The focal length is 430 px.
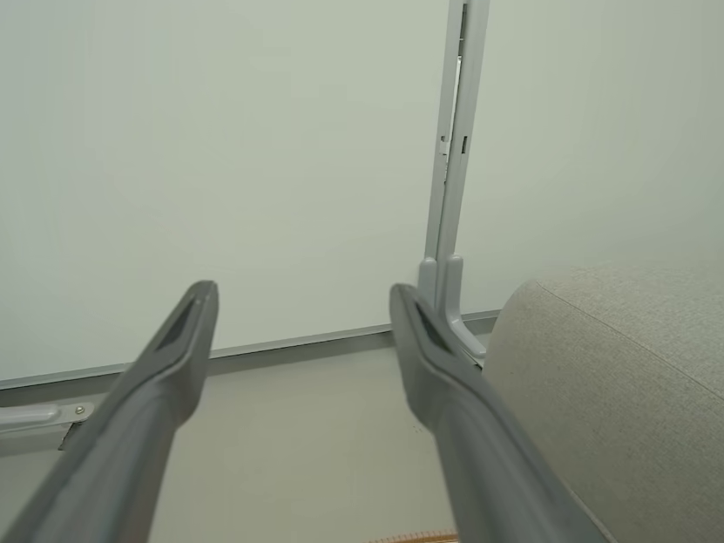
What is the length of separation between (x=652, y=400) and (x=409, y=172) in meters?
0.57

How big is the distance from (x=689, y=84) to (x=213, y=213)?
1.10m

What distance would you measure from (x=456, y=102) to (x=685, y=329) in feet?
1.82

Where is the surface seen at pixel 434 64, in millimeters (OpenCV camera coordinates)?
(134, -388, 834)

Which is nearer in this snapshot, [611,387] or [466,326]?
[611,387]

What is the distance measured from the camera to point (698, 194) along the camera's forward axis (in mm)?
1221

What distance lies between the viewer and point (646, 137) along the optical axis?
3.544ft

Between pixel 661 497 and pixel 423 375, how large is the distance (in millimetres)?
524

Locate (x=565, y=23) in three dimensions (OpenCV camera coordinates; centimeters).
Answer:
(39.6, -48.6, 89.5)

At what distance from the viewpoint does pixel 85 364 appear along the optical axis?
0.79 m

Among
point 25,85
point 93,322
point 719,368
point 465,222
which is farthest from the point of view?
point 465,222

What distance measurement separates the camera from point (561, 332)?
1.999 feet

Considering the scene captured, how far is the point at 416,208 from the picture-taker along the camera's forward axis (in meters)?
0.94

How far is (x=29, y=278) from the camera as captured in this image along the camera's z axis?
2.238ft

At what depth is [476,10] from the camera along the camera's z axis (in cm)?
82.2

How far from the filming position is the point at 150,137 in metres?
0.68

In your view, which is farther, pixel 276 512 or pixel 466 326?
pixel 466 326

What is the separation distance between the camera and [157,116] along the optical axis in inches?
26.54

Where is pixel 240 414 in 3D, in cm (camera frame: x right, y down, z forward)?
(-23.8, 28.5, 82.5)

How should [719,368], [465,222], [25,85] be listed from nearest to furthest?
[719,368]
[25,85]
[465,222]

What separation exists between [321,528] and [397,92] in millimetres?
756

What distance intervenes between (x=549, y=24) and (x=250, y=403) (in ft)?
3.12
